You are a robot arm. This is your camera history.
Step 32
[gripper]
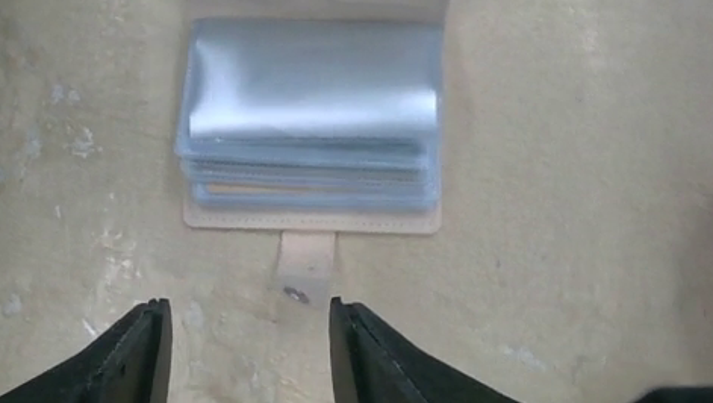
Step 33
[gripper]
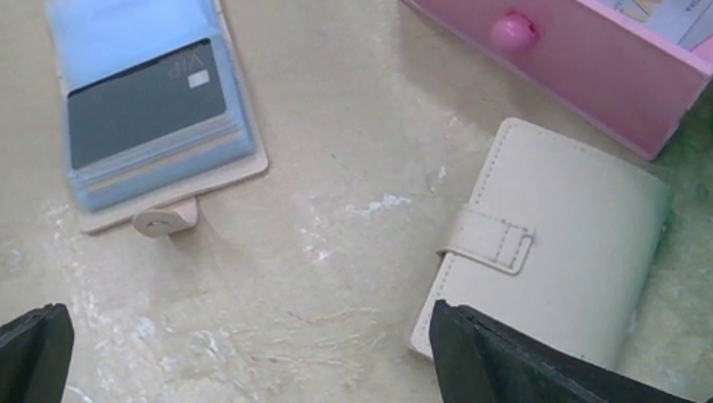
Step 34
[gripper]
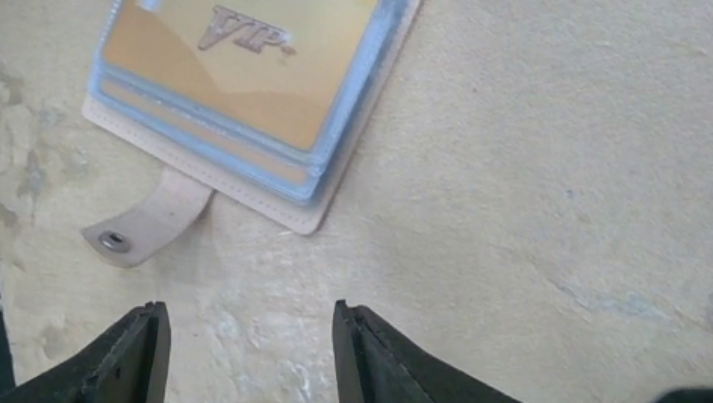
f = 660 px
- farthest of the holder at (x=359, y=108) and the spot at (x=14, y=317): the spot at (x=14, y=317)
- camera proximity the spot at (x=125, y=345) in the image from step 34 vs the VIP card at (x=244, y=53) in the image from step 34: the spot at (x=125, y=345) in the image from step 34
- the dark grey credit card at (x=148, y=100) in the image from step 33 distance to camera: 32.9 centimeters
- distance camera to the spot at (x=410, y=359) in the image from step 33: 29.1 centimeters
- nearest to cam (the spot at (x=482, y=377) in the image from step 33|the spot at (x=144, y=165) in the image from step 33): the spot at (x=482, y=377) in the image from step 33
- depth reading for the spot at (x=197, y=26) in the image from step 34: 21.5 centimeters
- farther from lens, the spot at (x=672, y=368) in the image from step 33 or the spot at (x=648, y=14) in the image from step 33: the spot at (x=648, y=14) in the image from step 33
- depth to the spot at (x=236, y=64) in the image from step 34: 21.2 centimeters
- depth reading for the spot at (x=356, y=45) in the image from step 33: 34.9 centimeters
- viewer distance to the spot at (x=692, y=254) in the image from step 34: 20.1 centimeters
